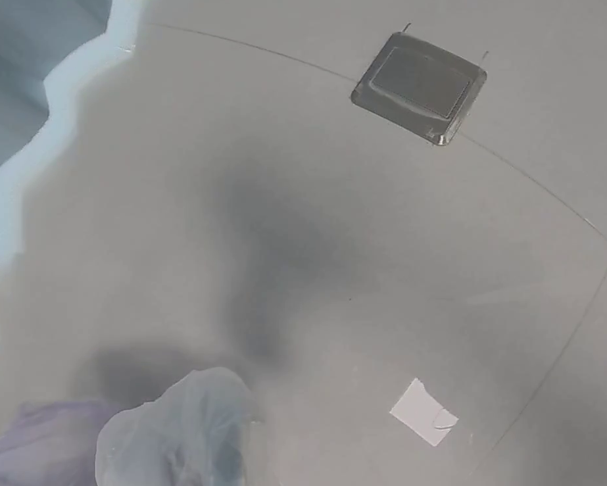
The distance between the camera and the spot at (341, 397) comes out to 12.8 inches.
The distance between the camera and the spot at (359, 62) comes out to 15.6 inches.
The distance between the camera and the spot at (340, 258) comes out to 14.1 inches.
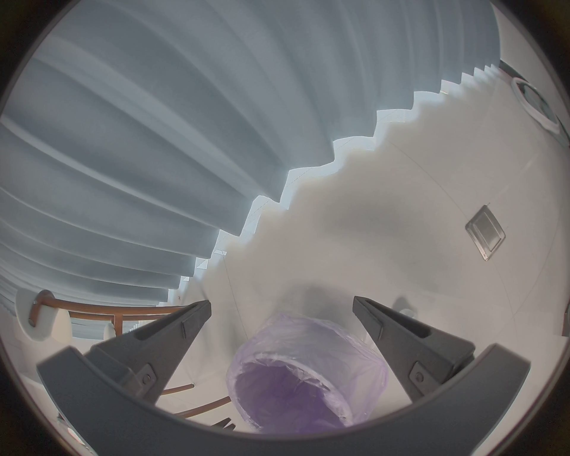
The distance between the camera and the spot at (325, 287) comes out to 16.1 inches.
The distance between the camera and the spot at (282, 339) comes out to 8.3 inches.
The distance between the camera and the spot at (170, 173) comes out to 13.0 inches.
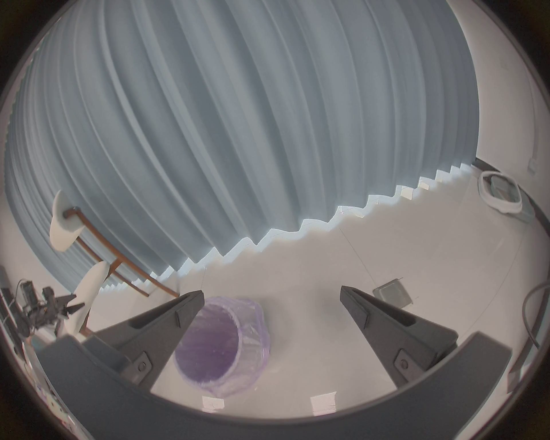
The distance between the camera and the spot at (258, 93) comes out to 15.9 inches.
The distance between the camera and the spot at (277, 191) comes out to 24.8 inches.
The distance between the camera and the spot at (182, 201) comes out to 22.2 inches.
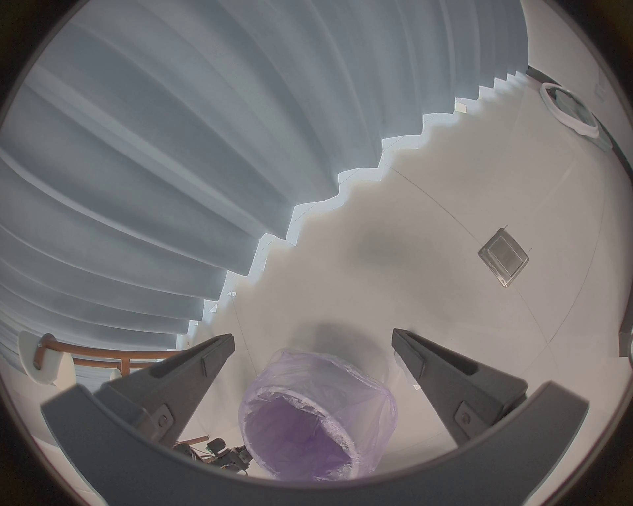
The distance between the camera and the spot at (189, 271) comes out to 20.6 inches.
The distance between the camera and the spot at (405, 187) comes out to 18.8 inches.
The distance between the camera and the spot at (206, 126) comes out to 11.1 inches.
